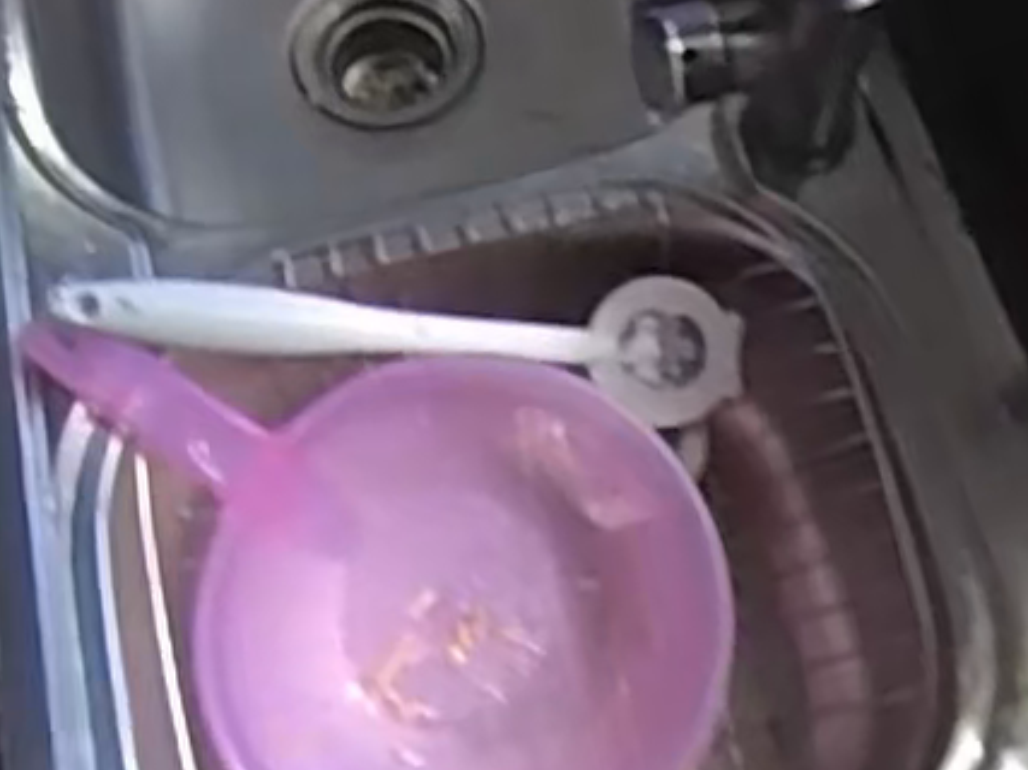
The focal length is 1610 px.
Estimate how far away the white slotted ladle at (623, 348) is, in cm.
68.5
